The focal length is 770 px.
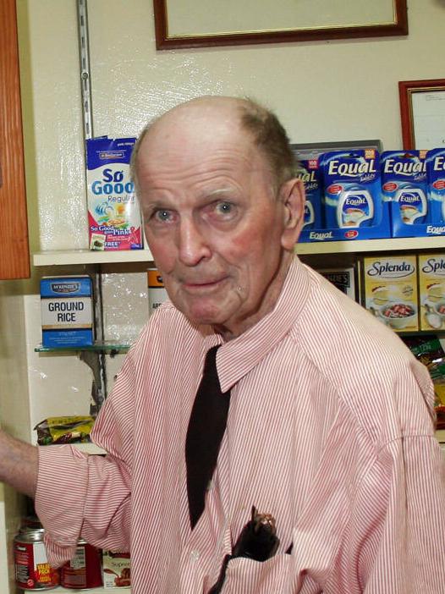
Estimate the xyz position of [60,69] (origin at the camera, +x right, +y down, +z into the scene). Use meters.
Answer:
(-0.44, -0.62, 2.12)

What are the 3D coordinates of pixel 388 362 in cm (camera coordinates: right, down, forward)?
(21, 8, 96)

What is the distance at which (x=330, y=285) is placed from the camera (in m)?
1.14

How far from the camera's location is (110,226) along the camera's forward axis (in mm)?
1890

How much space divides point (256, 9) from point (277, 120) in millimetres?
1146

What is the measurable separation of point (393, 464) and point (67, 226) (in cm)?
145

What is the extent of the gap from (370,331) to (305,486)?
0.22m

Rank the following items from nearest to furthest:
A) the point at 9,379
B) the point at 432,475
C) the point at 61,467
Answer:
1. the point at 432,475
2. the point at 61,467
3. the point at 9,379

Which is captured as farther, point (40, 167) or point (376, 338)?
point (40, 167)

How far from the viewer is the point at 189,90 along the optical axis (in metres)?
2.13

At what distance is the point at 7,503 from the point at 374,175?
3.93 ft

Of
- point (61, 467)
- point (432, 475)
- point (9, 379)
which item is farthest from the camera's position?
point (9, 379)

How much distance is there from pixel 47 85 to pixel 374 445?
5.12ft

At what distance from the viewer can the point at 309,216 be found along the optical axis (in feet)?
6.11

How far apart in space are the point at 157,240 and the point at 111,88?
1209mm

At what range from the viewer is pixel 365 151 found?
1.86m

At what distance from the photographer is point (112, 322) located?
7.07ft

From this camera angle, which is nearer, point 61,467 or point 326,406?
point 326,406

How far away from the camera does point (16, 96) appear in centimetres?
159

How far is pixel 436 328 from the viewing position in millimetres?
1926

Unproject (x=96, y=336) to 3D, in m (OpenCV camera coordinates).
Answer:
(-0.35, 0.11, 2.13)

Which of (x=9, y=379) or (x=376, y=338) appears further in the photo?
(x=9, y=379)

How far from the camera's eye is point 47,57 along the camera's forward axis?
212 cm
